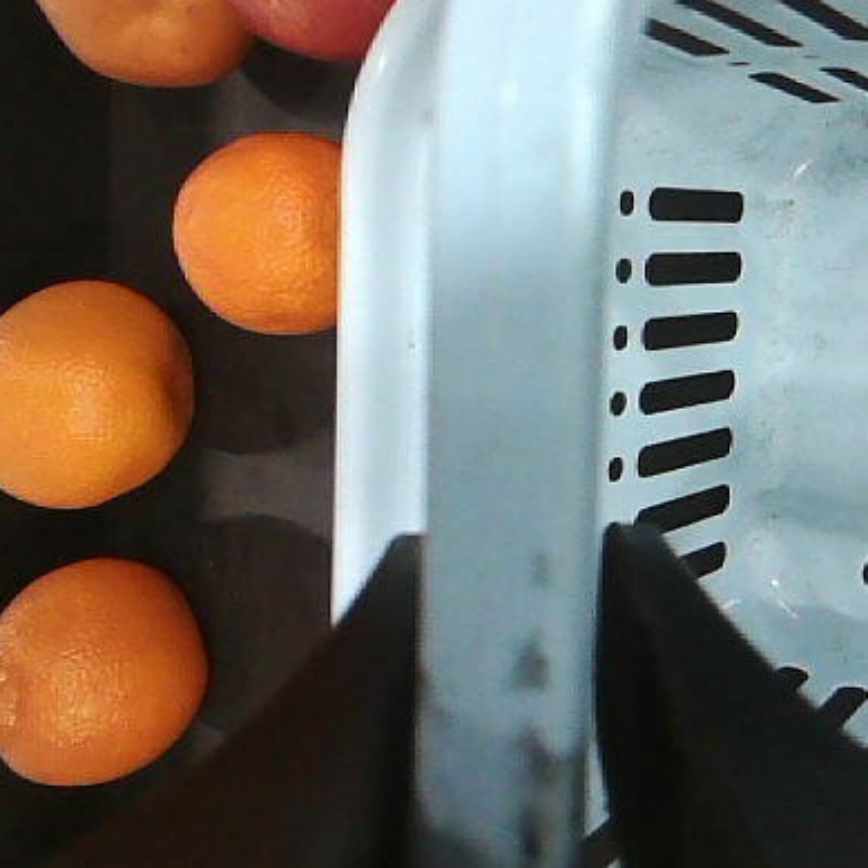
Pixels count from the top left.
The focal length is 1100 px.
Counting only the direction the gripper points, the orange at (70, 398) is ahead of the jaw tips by 289 mm.
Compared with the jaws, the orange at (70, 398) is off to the left.
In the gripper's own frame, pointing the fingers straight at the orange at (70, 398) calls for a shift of 170 mm left and 110 mm down.
